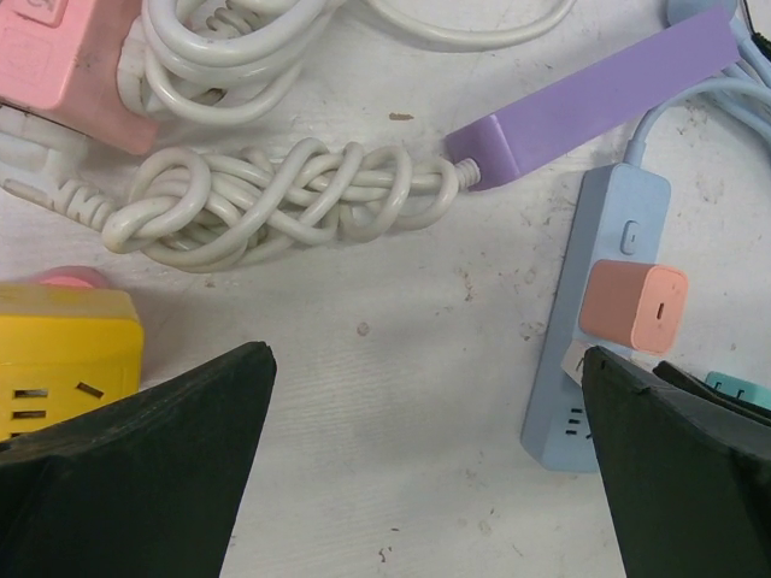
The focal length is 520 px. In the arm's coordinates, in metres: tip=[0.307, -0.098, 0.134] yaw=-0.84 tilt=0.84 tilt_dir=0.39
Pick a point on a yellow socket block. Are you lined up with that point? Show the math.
Yellow socket block: at (33, 361)
Spot straight below the gripper: (349, 302)
Offset right in the image: about -0.107 m
Offset up in the image: about -0.003 m
Image right, in the arm's axes = (cos(yaw), sin(yaw)) = (cos(-0.84), sin(-0.84)) = (0.667, -0.745)
Image up, in the arm's axes = (-sin(yaw), cos(yaw)) = (0.745, 0.667)
Move = offset right * image right + offset up * image up = -0.107 * (0.667, -0.745) + (-0.003) * (0.745, 0.667) = (-0.074, 0.078) m
Target = tip + move = (0.307, -0.098) + (-0.074, 0.078) = (0.233, -0.020) m
Distance to move = sqrt((-0.074)^2 + 0.078^2) = 0.108 m
Lined up (within 0.02 m)? 0.108 >= 0.02, so no
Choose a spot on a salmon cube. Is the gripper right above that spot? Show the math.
Salmon cube: at (633, 306)
Spot straight below the gripper: (349, 302)
Offset right in the image: about 0.120 m
Offset up in the image: about 0.002 m
Image right, in the arm's axes = (cos(yaw), sin(yaw)) = (cos(-0.84), sin(-0.84)) = (0.667, -0.745)
Image up, in the arm's axes = (-sin(yaw), cos(yaw)) = (0.745, 0.667)
Move = offset right * image right + offset up * image up = 0.120 * (0.667, -0.745) + 0.002 * (0.745, 0.667) = (0.082, -0.088) m
Target = tip + move = (0.307, -0.098) + (0.082, -0.088) = (0.389, -0.186) m
Distance to move = sqrt(0.082^2 + (-0.088)^2) = 0.120 m
Lined up (within 0.02 m)? 0.120 >= 0.02, so no
